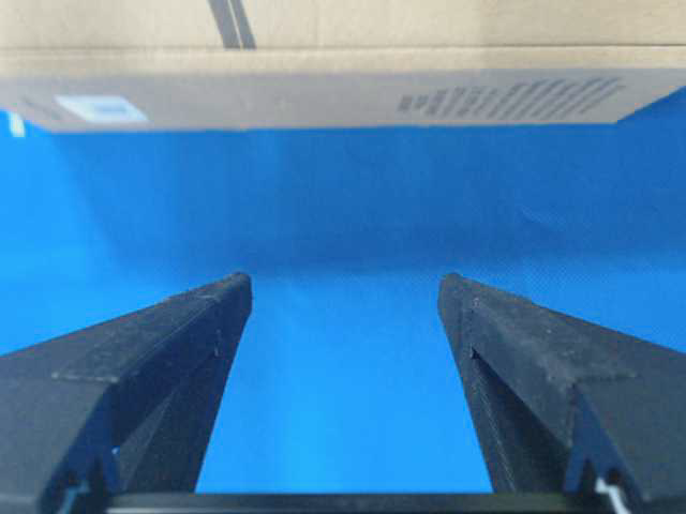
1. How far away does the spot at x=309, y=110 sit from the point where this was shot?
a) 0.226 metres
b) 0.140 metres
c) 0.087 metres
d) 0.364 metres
a)
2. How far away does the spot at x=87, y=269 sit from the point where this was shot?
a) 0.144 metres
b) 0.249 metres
b)
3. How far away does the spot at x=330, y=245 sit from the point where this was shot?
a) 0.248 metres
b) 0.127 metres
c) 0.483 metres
a)
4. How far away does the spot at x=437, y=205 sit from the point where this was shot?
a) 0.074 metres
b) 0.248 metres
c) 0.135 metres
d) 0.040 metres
b)
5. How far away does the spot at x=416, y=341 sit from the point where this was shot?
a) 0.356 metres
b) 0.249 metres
b)
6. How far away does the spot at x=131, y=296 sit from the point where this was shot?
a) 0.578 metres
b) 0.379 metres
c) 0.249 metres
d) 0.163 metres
c)
